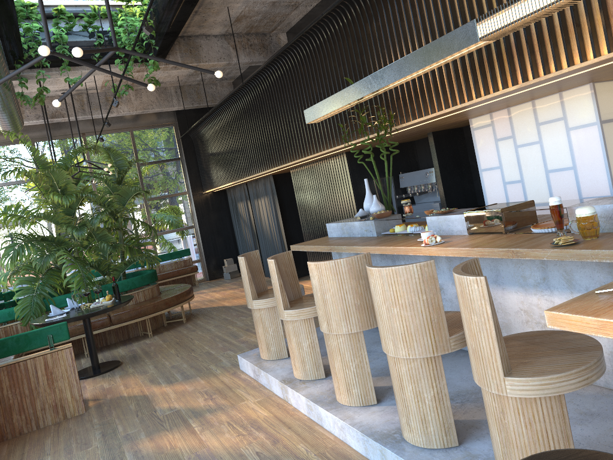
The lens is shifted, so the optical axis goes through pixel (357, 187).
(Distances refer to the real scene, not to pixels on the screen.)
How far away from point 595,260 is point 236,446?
2.60 meters

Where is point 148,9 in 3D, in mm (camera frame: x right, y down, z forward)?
(-1709, -1449, 4339)

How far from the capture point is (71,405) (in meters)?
4.80

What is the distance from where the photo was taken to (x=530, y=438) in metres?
2.09

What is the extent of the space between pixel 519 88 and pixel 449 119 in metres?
1.50

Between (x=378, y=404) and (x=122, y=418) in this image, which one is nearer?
(x=378, y=404)

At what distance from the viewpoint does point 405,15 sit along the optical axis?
495 centimetres

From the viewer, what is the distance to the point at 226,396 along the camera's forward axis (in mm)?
4552

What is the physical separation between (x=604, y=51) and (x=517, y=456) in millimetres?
2503

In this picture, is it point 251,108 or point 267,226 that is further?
point 267,226

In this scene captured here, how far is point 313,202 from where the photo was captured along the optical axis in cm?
863

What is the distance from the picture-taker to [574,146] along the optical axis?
4.84 m

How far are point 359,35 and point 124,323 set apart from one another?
496 cm

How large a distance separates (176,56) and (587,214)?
741cm

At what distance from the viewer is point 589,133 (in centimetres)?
469

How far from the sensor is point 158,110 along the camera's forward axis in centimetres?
1165

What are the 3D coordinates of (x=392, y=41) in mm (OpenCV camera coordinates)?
(344, -1432, 5222)

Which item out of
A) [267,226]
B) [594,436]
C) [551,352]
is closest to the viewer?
[551,352]

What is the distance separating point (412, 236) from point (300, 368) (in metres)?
1.38

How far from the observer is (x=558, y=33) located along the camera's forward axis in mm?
3664

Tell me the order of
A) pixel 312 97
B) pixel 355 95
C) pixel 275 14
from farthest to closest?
pixel 275 14
pixel 312 97
pixel 355 95

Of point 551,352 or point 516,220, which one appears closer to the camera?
point 551,352

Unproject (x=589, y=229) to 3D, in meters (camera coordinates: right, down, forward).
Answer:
(1.19, 0.21, 2.73)
